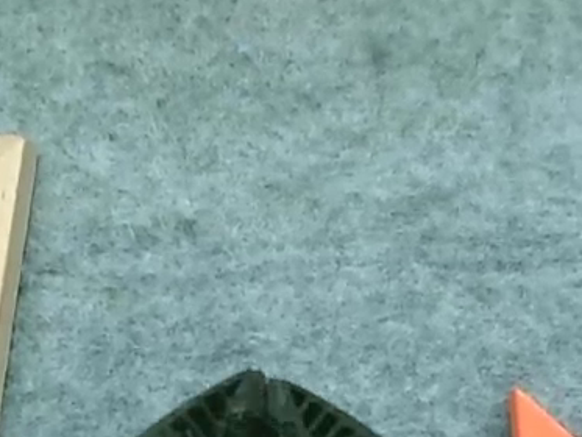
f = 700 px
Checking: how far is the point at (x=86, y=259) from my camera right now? 18.4cm.
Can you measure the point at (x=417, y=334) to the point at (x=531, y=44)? 8.8cm.
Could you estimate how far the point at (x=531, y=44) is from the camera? 19.6cm.
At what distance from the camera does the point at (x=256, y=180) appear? 18.8cm.
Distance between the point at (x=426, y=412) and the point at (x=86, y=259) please 9.5cm.
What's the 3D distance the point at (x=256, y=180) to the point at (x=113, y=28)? 6.2cm.
